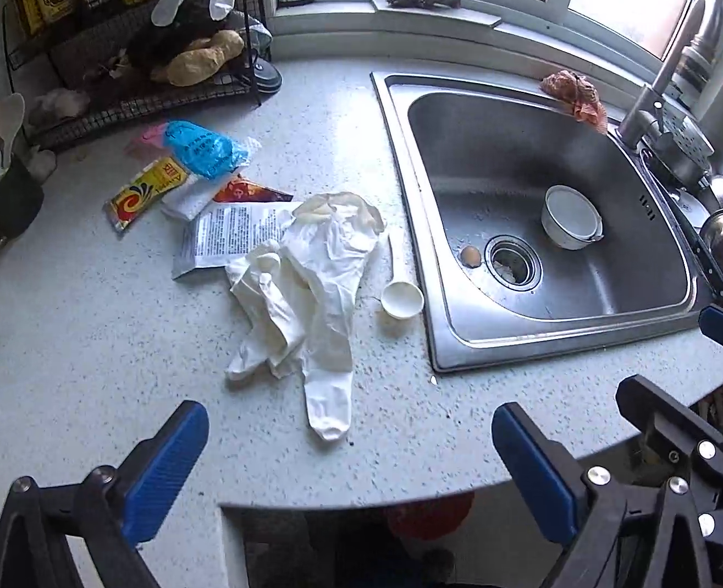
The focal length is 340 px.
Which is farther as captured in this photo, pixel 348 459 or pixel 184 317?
pixel 184 317

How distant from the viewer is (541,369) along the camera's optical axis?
0.220 meters

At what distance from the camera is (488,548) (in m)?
0.731

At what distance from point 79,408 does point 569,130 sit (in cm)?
71.3

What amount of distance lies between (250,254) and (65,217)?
0.266 m

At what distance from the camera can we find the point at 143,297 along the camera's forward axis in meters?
0.228

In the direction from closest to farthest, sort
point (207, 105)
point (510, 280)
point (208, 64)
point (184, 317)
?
point (184, 317)
point (208, 64)
point (207, 105)
point (510, 280)

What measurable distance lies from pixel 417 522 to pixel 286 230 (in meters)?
0.703

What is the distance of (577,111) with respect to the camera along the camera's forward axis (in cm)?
39.9

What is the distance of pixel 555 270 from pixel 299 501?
0.506m

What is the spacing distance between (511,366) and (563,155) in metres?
0.456

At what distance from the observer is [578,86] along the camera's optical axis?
376 mm

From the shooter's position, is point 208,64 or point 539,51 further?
point 539,51

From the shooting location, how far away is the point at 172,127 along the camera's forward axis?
24.7 centimetres

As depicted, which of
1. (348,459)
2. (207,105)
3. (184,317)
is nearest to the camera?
(348,459)

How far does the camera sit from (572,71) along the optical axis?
1.354 feet

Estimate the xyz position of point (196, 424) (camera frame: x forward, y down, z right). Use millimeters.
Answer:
(91, 41, -52)

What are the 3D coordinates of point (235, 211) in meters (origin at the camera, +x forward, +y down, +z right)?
(0.251, -0.067, -0.101)

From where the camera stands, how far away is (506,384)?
0.214 metres

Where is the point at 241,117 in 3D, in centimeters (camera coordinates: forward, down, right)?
(33.0, -20.5, -13.6)

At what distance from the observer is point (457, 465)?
0.621ft

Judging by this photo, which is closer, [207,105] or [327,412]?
[327,412]

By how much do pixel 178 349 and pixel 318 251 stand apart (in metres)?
0.123
